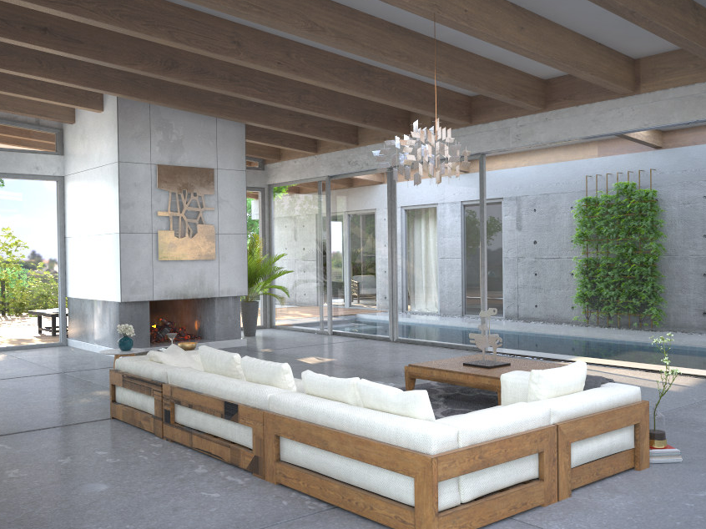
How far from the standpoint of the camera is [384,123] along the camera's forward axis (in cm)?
1073

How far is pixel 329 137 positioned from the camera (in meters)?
11.6

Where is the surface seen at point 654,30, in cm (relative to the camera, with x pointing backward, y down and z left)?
(-651, -203, -261)

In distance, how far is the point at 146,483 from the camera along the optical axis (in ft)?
14.5

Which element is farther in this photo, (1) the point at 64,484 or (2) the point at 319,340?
(2) the point at 319,340

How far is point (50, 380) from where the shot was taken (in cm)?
819

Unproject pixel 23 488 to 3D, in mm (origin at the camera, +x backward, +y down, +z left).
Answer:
(-4319, 1329, 1952)

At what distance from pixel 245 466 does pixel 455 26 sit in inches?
165

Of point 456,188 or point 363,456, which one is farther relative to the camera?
point 456,188

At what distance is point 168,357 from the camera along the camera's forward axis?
599cm

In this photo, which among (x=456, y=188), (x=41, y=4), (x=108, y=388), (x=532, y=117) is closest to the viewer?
(x=41, y=4)

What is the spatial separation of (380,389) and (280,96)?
6338mm

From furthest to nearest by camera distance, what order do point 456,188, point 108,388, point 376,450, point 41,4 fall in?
point 456,188
point 108,388
point 41,4
point 376,450

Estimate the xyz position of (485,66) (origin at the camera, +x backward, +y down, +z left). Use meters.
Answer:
(-8.54, -2.27, -1.51)

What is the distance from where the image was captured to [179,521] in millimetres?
3772

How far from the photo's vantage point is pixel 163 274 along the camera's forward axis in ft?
34.1

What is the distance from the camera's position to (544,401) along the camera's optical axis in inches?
165

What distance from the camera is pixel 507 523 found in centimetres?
373

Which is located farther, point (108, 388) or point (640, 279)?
point (640, 279)

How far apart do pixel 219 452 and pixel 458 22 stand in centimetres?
414

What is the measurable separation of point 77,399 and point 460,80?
17.2 feet

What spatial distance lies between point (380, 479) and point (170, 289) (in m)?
7.33

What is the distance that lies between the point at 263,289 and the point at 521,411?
10.4 meters
